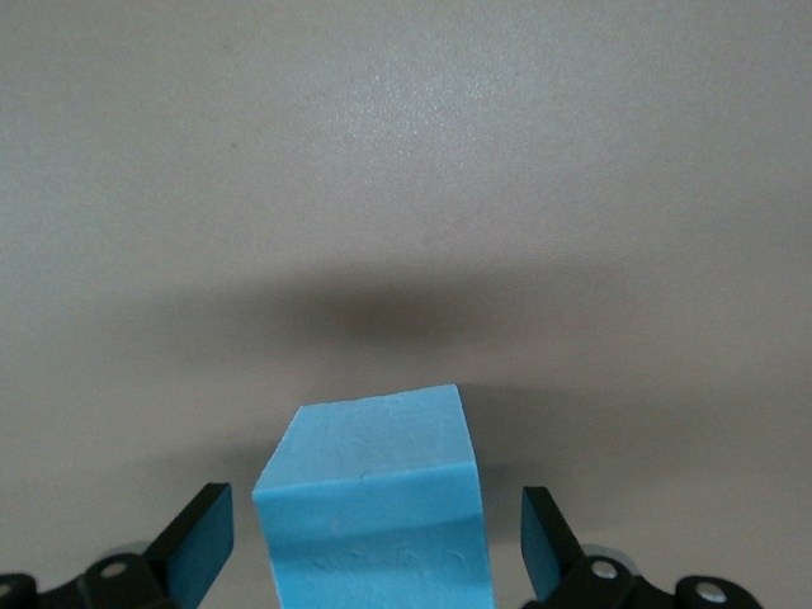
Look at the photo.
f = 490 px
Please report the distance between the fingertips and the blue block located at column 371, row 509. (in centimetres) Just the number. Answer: 4.3
